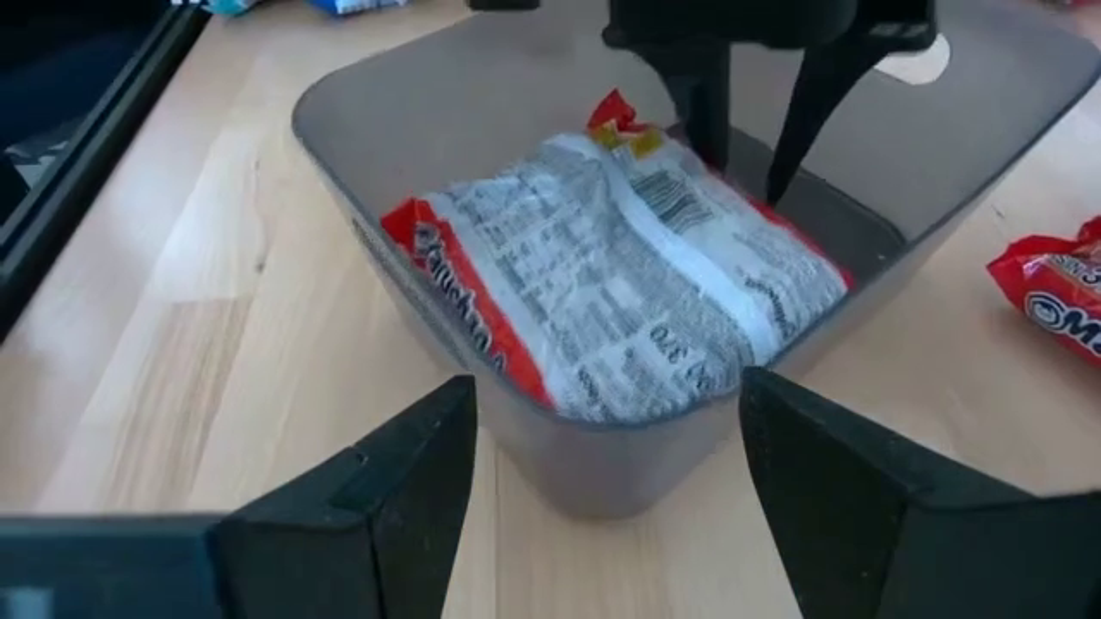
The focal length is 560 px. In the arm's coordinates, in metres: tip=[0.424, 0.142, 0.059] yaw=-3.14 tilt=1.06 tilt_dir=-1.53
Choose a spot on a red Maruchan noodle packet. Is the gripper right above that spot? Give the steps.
Red Maruchan noodle packet: pixel (1045, 272)
Spot straight below the gripper: (607, 498)
Error right in the picture ≈ 0.145 m
Error up in the picture ≈ 0.070 m
Picture right, in the arm's axes = (cos(yaw), sin(yaw)) = (cos(-3.14), sin(-3.14)) = (-1.000, -0.002)
Picture up, in the arm's axes = (-sin(yaw), cos(yaw)) = (0.002, -1.000)
Move = error right × picture right + error up × picture up = 0.145 × (-1.000, -0.002) + 0.070 × (0.002, -1.000) = (-0.145, -0.070) m
Target = tip + move = (0.424, 0.142) + (-0.145, -0.070) = (0.279, 0.072) m
Length of the move = √((-0.145)² + (-0.070)²) = 0.161 m
Lined up (within 0.02 m)? 0.161 ≥ 0.02, so no
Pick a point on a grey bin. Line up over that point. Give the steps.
Grey bin: pixel (415, 121)
Spot straight below the gripper: (607, 498)
Error right in the picture ≈ -0.060 m
Error up in the picture ≈ 0.123 m
Picture right, in the arm's axes = (cos(yaw), sin(yaw)) = (cos(-3.14), sin(-3.14)) = (-1.000, -0.002)
Picture up, in the arm's axes = (-sin(yaw), cos(yaw)) = (0.002, -1.000)
Move = error right × picture right + error up × picture up = -0.060 × (-1.000, -0.002) + 0.123 × (0.002, -1.000) = (0.060, -0.123) m
Target = tip + move = (0.424, 0.142) + (0.060, -0.123) = (0.484, 0.019) m
Length of the move = √(0.060² + (-0.123)²) = 0.137 m
Already lined up (within 0.02 m)? 0.137 ≥ 0.02, so no
